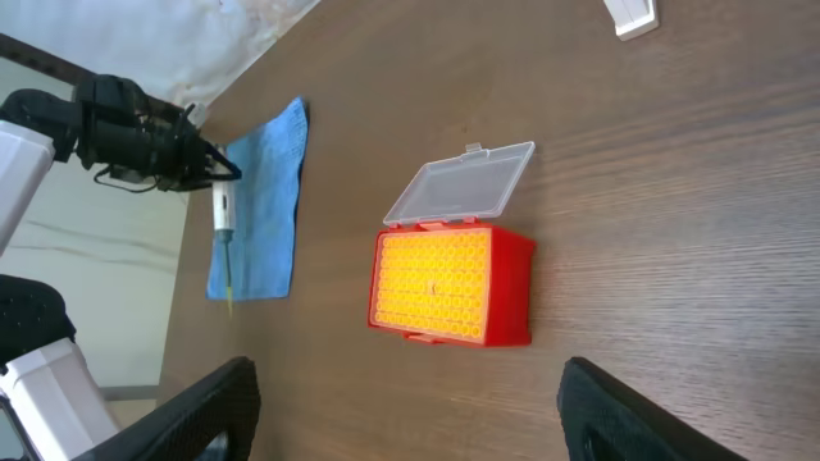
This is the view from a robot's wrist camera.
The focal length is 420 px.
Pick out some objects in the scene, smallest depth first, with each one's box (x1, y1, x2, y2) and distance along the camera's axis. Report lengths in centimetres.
red pipette tip box: [368, 142, 536, 347], 31.2 cm
white plastic object: [383, 141, 534, 225], 35.9 cm
blue cloth: [206, 97, 308, 301], 68.8 cm

